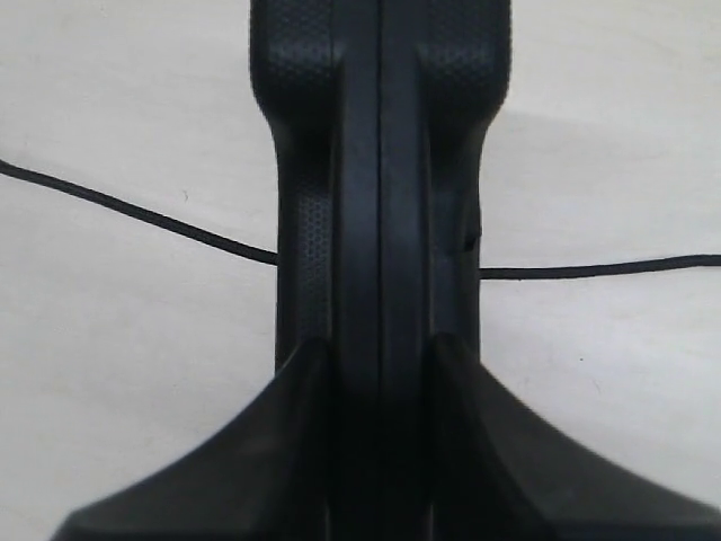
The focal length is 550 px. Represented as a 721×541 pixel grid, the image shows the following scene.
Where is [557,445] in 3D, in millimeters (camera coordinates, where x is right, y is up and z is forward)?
(27, -27, 75)

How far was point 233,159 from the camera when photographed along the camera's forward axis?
34.4 cm

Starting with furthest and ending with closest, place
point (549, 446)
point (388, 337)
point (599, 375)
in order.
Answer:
point (599, 375) > point (388, 337) > point (549, 446)

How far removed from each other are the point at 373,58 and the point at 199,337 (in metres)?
0.255

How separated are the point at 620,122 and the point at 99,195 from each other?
1.039 feet

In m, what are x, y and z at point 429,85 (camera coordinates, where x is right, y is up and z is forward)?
(0.015, 0.035, 0.119)

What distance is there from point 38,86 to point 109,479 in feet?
0.818

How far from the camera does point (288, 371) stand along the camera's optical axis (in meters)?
0.105

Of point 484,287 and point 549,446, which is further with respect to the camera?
point 484,287

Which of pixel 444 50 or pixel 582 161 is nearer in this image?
pixel 444 50

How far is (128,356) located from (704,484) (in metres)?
0.331

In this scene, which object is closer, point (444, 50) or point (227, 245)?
point (444, 50)

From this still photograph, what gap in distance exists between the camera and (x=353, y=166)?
0.114 meters

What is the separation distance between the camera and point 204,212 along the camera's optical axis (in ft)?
1.120

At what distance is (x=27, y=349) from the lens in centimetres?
34.2

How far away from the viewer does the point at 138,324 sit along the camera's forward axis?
337 mm

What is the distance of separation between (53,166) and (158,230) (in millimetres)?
81

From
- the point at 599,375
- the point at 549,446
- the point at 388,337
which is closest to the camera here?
the point at 549,446

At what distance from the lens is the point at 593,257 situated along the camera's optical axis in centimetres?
31.8

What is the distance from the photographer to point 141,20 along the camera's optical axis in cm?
36.0

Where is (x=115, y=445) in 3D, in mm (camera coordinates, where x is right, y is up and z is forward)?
(-144, -117, 331)

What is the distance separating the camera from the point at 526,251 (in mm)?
322

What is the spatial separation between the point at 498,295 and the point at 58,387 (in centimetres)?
26.8
